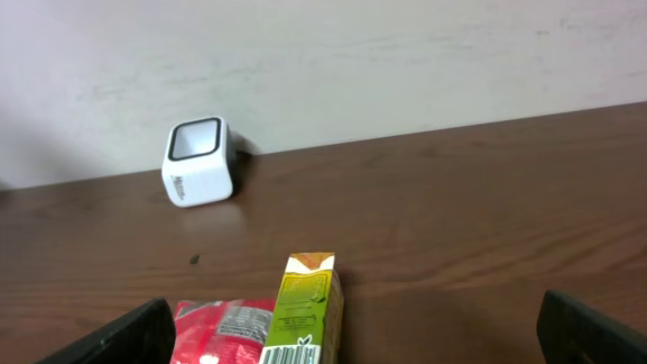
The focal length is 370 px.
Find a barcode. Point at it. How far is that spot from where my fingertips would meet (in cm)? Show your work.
Where the fingertips would meet: pixel (348, 329), depth ≈ 9.5 cm
Barcode: pixel (288, 360), depth ≈ 21.5 cm
Forward = object depth − fingertip depth = 21.5 − 9.5 = 12.0 cm
Right of the fingertips ≈ -3.5 cm
Down from the fingertips ≈ 6.3 cm
Straight-line distance = √(forward² + right² + down²) = √(12.0² + (-3.5)² + 6.3²) = 14.0 cm
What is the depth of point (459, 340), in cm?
27.1
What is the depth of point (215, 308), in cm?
28.7
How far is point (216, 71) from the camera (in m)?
0.56
